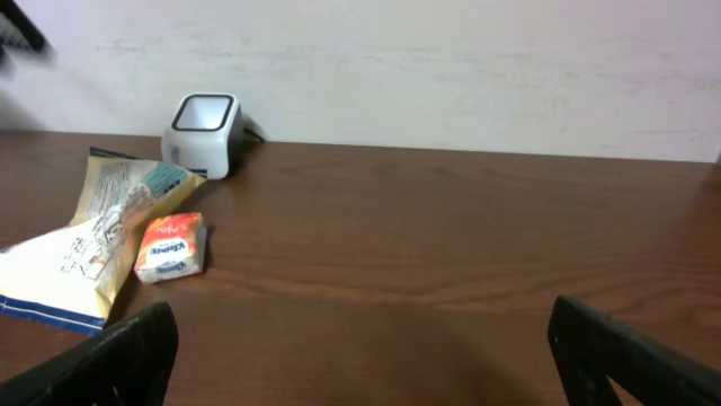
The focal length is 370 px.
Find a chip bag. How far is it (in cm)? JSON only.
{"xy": [65, 268], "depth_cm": 28.1}
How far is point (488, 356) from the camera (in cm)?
27.3
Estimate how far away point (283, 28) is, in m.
0.527
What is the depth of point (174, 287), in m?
0.328
